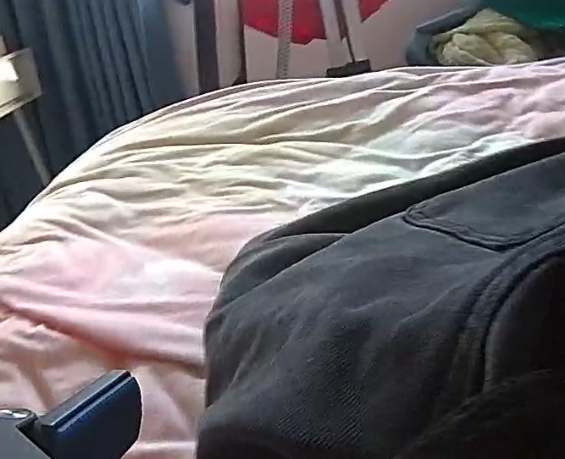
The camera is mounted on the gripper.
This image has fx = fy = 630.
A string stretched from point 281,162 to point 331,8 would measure 1.04 m.
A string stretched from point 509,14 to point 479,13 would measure 0.10 m.
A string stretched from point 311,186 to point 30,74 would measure 1.80 m.
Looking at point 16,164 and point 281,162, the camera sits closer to point 281,162.
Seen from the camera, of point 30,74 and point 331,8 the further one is point 30,74.
